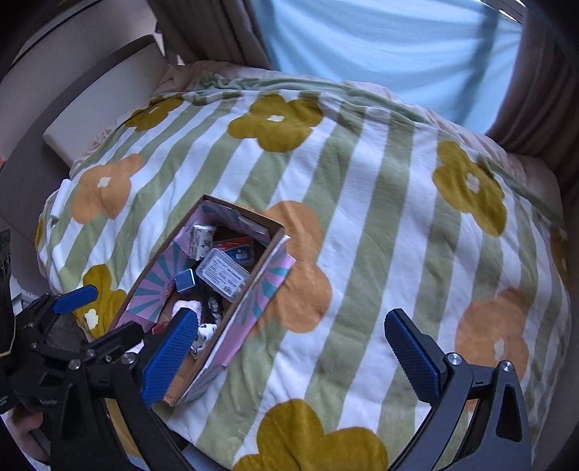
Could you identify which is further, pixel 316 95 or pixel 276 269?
pixel 316 95

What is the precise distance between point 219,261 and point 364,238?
0.267 meters

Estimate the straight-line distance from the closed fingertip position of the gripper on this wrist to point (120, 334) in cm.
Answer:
15.2

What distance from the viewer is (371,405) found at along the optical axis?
27.8 cm

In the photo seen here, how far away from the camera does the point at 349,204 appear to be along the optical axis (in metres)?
0.439

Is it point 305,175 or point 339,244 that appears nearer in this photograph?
point 339,244

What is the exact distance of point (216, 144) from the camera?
1.666ft

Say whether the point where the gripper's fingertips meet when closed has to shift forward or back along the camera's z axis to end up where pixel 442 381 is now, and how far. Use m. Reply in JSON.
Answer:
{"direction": "back", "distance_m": 0.074}

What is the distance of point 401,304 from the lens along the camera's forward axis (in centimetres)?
35.5

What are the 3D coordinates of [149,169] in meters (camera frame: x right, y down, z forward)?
(-0.394, -0.216, 0.507)

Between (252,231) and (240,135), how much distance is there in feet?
0.989

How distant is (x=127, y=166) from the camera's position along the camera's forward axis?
1.645 feet

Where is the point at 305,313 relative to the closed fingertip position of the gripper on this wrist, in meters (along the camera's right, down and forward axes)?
(0.026, 0.077, 0.234)

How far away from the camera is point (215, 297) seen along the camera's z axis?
1.167 ft

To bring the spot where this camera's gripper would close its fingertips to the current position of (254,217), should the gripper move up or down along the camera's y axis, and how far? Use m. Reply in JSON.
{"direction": "up", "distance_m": 0.081}

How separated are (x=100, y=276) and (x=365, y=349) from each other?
60.6 centimetres

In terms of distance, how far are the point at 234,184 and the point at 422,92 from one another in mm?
867

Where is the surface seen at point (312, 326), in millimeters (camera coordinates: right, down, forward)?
(39, 135, 354)

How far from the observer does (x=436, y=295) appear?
13.72 inches

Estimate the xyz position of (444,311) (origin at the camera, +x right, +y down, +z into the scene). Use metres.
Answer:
(0.297, 0.126, 0.336)

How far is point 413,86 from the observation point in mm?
642

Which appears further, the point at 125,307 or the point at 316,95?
the point at 316,95

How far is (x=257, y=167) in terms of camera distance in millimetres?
476

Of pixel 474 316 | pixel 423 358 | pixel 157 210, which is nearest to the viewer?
pixel 423 358

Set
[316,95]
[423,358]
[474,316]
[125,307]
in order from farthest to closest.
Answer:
1. [316,95]
2. [474,316]
3. [125,307]
4. [423,358]

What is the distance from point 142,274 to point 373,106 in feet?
2.244

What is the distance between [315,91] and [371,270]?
1.728 ft
